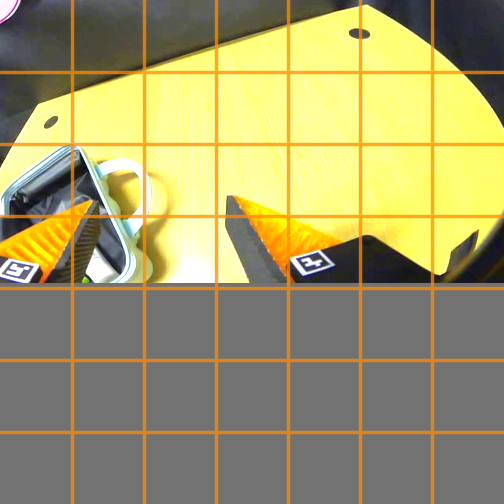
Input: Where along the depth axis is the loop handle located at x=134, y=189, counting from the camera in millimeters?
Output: 385 millimeters
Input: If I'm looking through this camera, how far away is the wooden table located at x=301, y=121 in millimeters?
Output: 435 millimeters
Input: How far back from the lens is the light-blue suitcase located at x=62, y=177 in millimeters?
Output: 369 millimeters
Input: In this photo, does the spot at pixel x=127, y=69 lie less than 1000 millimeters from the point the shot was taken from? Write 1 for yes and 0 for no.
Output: 1
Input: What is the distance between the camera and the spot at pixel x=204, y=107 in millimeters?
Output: 501 millimeters
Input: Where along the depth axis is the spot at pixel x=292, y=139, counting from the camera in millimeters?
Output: 415 millimeters
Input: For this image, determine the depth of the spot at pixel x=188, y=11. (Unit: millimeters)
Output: 523 millimeters
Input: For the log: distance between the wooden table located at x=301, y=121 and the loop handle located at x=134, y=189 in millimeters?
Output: 307 millimeters
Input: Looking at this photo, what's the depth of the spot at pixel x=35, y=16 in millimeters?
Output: 369 millimeters
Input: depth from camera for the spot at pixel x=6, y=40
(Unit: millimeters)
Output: 375 millimeters
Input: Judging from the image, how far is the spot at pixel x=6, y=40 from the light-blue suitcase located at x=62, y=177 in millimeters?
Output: 471 millimeters
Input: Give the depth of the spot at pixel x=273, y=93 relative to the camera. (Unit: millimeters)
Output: 495 millimeters
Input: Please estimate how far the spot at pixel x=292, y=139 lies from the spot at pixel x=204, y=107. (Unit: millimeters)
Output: 199 millimeters
